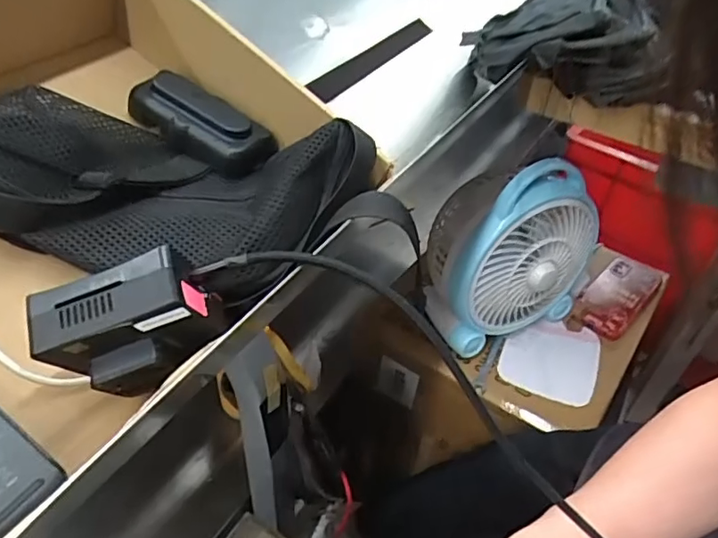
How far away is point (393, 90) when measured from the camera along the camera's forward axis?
27.73 inches

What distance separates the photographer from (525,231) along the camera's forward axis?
652 millimetres

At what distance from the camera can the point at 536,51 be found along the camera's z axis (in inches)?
19.69

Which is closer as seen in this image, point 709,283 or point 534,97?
point 534,97

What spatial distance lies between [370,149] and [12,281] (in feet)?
0.769

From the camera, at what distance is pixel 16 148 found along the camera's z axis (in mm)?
339

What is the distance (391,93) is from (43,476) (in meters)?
0.581

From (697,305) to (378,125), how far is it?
1.965 feet

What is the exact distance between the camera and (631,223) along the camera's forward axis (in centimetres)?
114.3

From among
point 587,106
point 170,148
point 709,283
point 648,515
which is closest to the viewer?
point 648,515

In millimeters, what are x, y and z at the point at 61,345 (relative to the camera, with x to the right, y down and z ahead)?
(-138, 35, 262)

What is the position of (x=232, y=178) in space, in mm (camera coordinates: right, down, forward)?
(-92, -66, 410)

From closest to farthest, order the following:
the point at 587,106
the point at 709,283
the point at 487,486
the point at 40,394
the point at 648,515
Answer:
the point at 40,394 < the point at 648,515 < the point at 587,106 < the point at 487,486 < the point at 709,283

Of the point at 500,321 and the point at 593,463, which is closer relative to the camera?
the point at 593,463

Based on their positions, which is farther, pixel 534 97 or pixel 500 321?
pixel 500 321

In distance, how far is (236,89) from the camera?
447 millimetres

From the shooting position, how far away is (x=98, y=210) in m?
0.335

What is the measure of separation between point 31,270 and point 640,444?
41.0cm

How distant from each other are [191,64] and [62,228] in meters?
0.189

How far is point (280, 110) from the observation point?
1.530 feet

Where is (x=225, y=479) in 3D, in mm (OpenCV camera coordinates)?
(-170, 269, 722)

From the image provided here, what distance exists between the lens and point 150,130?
0.418 meters

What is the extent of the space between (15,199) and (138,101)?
13.3 cm
